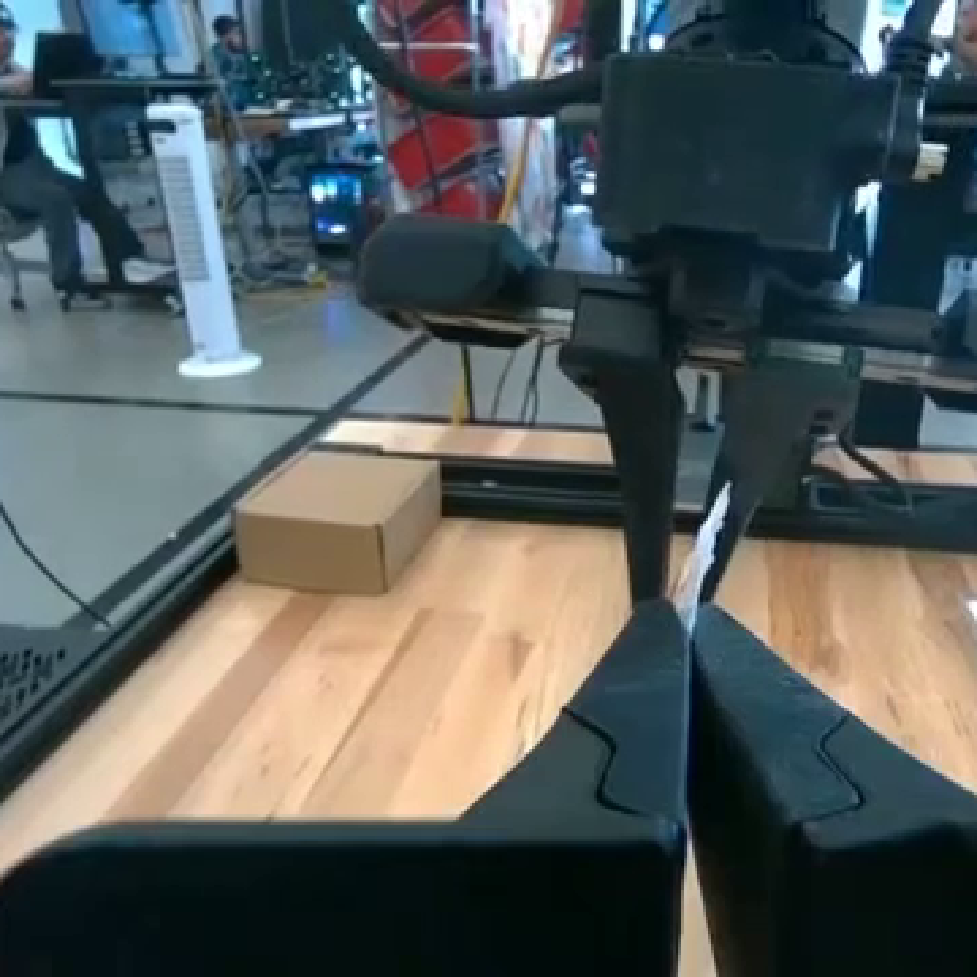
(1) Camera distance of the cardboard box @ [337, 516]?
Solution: Depth: 563 millimeters.
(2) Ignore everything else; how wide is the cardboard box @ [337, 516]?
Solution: I'd put it at 131 millimeters.
